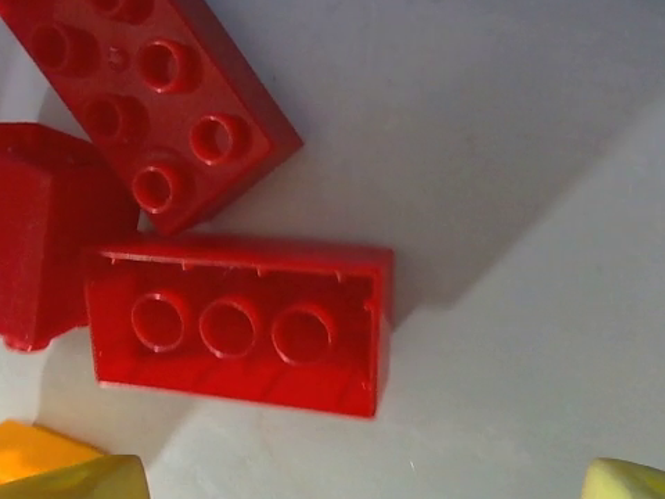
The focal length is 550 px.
> If the small orange brick at pixel (17,451) were in the middle of the frame, which direction, right or left, would the camera turn to put the small red studded plastic brick at pixel (121,32) there instead?
right
> Pulling the small red studded plastic brick at pixel (121,32) to centre it in the picture: is the leading edge its right or left side?
right
> Counting pixel rows from the top of the image, which of the small red studded plastic brick at pixel (121,32) or the small orange brick at pixel (17,451) has the lower row index?
the small red studded plastic brick
